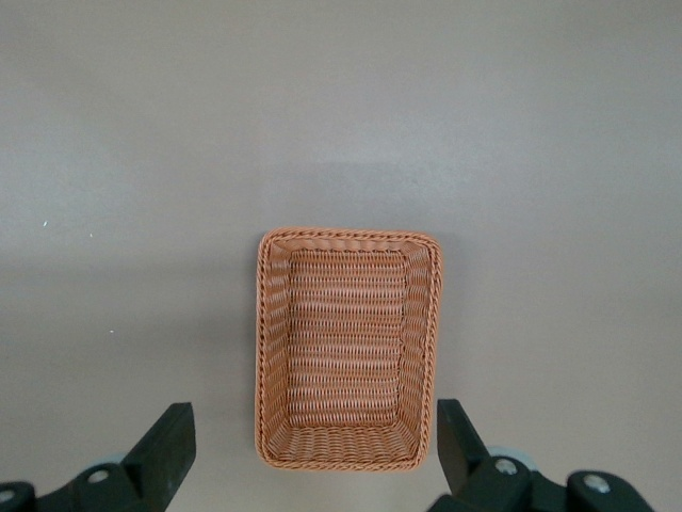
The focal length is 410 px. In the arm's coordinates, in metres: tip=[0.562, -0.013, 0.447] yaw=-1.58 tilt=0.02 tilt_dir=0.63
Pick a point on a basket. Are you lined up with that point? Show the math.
Basket: at (348, 299)
Spot straight below the gripper: (336, 267)
Offset right in the picture: about 0.018 m
Offset up in the picture: about -0.048 m
Picture right, in the arm's axes = (cos(yaw), sin(yaw)) = (cos(-1.58), sin(-1.58)) = (-0.009, -1.000)
Picture up, in the arm's axes = (-sin(yaw), cos(yaw)) = (1.000, -0.009)
Move = offset right * picture right + offset up * picture up = 0.018 * (-0.009, -1.000) + (-0.048) * (1.000, -0.009) = (-0.048, -0.018) m
New position = tip + move = (0.562, -0.013) + (-0.048, -0.018) = (0.514, -0.031) m
Length of the move = sqrt((-0.048)^2 + (-0.018)^2) = 0.051 m
Lined up (within 0.02 m)? 0.051 >= 0.02, so no
